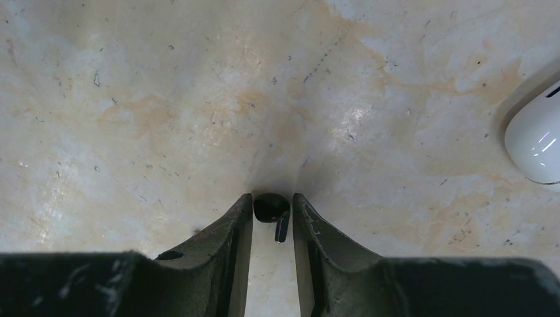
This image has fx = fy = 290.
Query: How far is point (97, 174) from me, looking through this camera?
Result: 15.1 cm
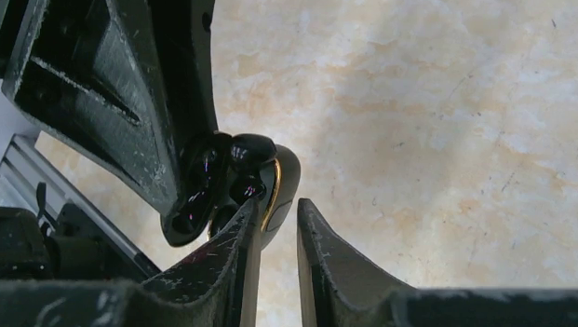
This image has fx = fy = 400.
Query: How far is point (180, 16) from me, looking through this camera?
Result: 17.3 cm
